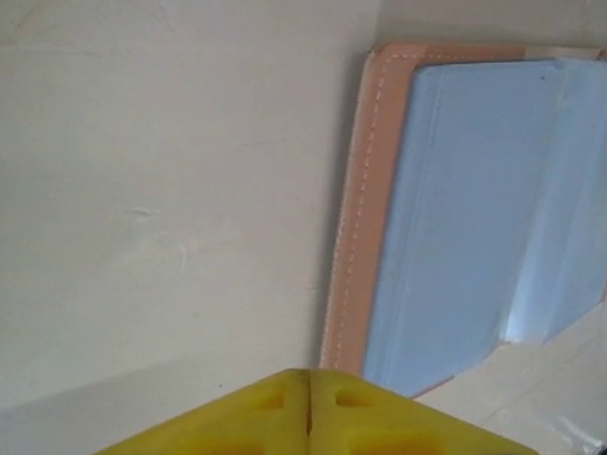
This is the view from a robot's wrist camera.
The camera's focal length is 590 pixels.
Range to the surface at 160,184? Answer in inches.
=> 4.2 inches from the camera.
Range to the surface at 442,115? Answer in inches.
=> 5.3 inches from the camera.
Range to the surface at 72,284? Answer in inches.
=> 4.0 inches from the camera.
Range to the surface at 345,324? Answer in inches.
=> 5.9 inches from the camera.
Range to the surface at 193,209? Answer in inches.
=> 4.4 inches from the camera.
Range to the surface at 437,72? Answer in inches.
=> 5.1 inches from the camera.
